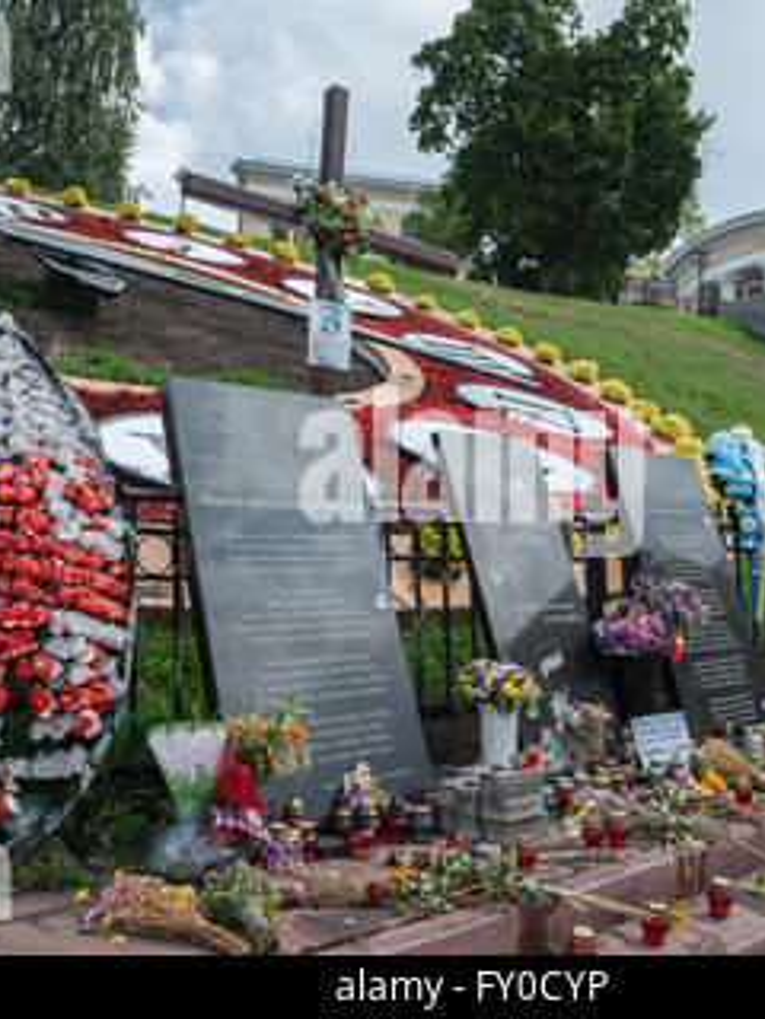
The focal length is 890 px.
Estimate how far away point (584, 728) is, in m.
4.527
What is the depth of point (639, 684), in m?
4.902
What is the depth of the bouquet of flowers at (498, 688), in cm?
388.1
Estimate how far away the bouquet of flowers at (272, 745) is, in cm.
302.1
